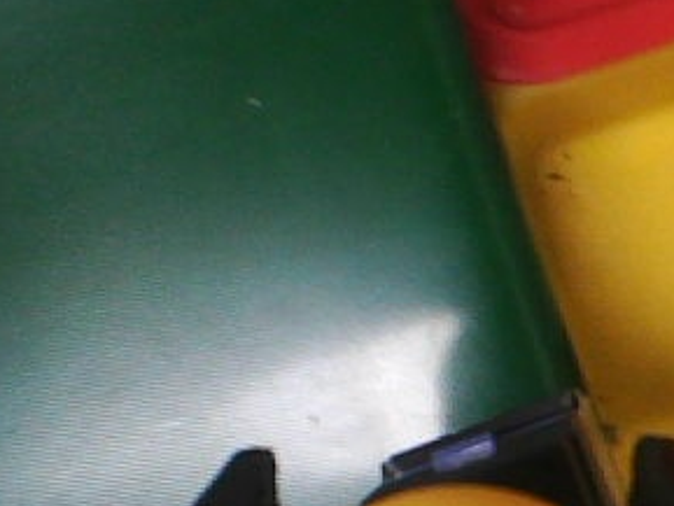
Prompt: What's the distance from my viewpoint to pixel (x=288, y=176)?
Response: Roughly 10.1 in.

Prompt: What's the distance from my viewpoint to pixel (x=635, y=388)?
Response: Roughly 11.8 in.

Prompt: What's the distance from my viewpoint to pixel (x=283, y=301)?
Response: Roughly 10.0 in.

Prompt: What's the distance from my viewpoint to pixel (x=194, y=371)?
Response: Roughly 10.1 in.

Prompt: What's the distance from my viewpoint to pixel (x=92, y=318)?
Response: Roughly 10.3 in.

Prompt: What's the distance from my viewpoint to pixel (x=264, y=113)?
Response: Roughly 10.2 in.

